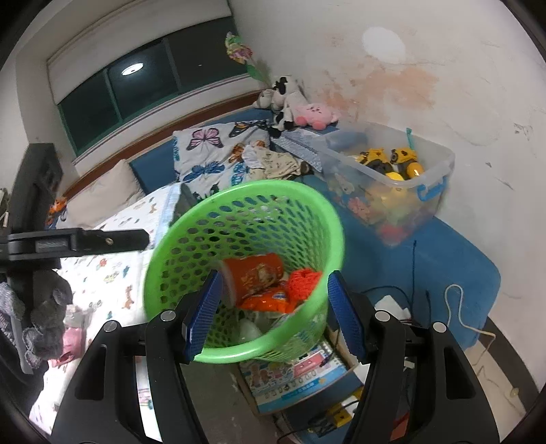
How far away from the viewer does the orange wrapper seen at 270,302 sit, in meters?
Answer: The camera is 0.336 m from the orange wrapper seen at 270,302.
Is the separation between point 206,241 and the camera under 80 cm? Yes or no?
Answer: Yes.
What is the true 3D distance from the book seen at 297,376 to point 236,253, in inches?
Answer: Just about 10.9 in.
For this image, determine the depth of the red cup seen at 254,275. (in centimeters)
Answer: About 33.6 cm from the camera.
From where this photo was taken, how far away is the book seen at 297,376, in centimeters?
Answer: The depth is 32.6 cm.
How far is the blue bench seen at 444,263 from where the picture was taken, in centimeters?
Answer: 45.6 cm from the camera.
